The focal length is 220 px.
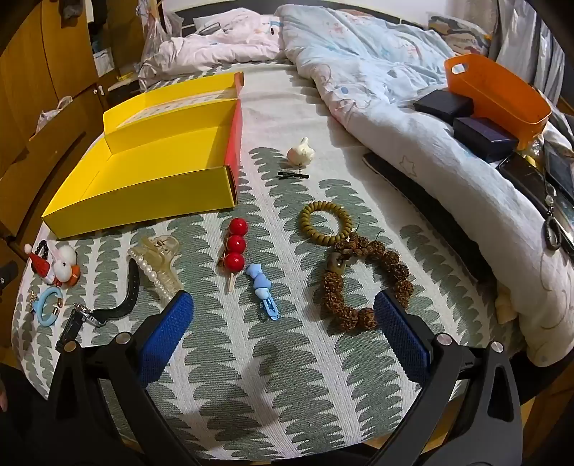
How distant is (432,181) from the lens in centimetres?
22.4

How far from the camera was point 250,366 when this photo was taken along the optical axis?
16.0 centimetres

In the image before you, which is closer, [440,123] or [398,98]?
[440,123]

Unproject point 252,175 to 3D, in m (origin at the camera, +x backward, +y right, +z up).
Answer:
(-0.291, -0.041, 0.074)

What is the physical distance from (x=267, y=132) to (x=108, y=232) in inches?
12.29

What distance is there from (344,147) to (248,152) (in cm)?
16.5

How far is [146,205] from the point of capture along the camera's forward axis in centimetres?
22.4

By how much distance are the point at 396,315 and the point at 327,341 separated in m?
0.104

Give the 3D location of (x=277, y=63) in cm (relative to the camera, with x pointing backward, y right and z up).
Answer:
(-76.5, -2.5, 72.0)

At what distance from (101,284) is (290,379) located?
247 mm

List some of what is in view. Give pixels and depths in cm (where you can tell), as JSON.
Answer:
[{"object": "brown seed bracelet", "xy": [362, 283]}, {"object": "red ball pin", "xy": [234, 247], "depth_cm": 21.0}, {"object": "blue clip", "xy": [263, 293], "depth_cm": 19.0}]

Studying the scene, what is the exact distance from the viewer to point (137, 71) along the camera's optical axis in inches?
44.10

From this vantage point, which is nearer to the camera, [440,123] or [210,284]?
[210,284]

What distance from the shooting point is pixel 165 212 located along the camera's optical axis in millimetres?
236

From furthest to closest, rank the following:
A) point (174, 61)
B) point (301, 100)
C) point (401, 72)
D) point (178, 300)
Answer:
point (174, 61) → point (401, 72) → point (301, 100) → point (178, 300)

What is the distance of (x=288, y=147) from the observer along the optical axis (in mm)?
341

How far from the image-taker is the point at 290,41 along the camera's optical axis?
2.390 feet

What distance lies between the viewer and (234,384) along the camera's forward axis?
0.151 meters
